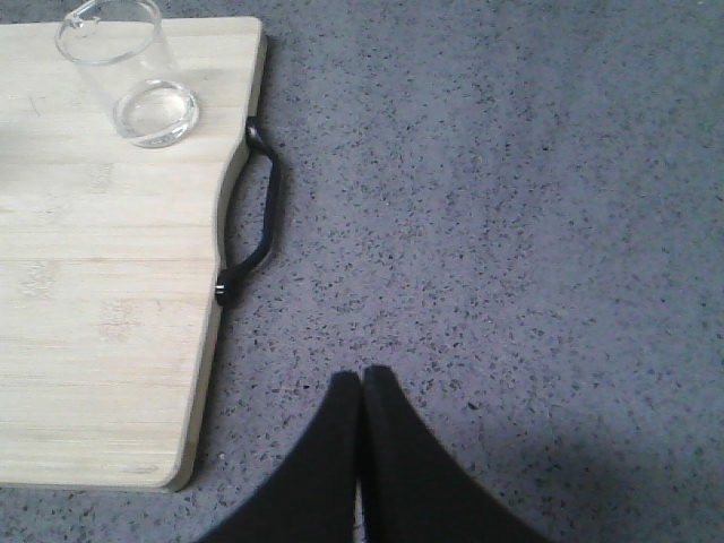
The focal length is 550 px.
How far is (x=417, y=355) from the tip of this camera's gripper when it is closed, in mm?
137

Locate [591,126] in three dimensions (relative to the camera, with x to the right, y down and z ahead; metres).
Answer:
(0.127, -0.076, 0.315)

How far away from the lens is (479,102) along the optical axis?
32.9 cm

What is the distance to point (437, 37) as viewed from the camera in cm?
36.0

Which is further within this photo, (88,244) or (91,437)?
(88,244)

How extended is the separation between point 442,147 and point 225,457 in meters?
0.20

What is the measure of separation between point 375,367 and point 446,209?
0.19 m

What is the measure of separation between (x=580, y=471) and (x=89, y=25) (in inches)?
11.84

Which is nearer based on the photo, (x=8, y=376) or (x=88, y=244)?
(x=8, y=376)

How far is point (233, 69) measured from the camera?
0.33 metres

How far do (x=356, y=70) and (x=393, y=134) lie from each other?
0.189 ft

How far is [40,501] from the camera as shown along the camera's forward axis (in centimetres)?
22.9

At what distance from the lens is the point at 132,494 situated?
228 millimetres

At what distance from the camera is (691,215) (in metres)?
0.28

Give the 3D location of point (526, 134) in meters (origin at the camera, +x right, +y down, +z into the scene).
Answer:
(0.091, -0.071, 0.315)

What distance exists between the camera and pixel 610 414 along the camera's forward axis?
9.25 inches

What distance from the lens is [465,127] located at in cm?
32.0

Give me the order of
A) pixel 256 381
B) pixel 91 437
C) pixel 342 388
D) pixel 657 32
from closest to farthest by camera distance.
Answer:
pixel 342 388
pixel 91 437
pixel 256 381
pixel 657 32

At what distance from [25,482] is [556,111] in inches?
12.39

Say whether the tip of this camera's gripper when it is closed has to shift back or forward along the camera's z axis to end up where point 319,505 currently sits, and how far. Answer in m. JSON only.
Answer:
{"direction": "back", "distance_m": 0.049}

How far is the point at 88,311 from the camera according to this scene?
25.2 cm

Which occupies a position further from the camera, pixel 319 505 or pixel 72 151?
pixel 72 151

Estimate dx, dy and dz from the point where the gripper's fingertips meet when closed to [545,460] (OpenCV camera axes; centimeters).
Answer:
(7.2, 5.0, 11.0)

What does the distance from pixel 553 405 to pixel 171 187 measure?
8.33 inches

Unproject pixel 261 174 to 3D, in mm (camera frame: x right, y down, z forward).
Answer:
(-58, -47, 309)

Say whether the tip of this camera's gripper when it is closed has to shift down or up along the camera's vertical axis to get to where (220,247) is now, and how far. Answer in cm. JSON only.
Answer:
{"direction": "up", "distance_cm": 3.8}

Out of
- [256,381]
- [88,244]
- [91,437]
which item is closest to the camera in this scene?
[91,437]
